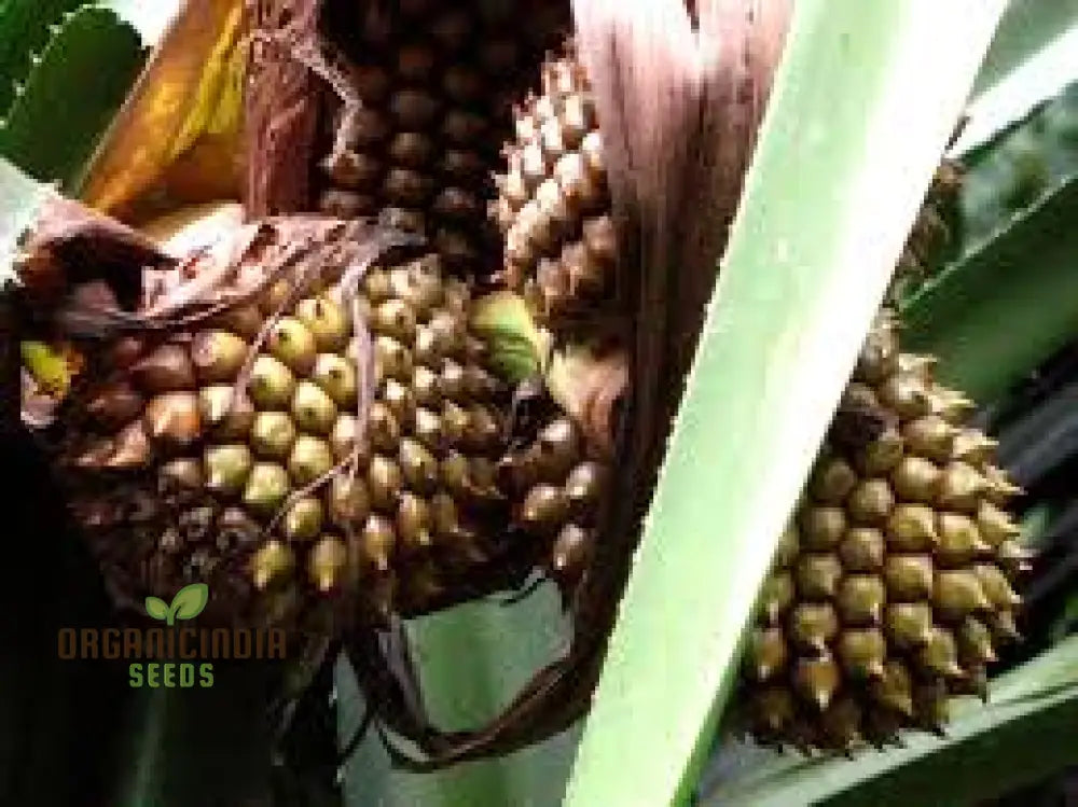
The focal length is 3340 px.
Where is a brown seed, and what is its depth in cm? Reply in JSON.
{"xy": [164, 370], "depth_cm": 75.5}
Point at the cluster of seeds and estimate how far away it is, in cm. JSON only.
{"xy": [313, 435], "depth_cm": 75.8}
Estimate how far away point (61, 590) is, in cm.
86.0
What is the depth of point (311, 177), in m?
0.84
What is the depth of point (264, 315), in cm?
76.6
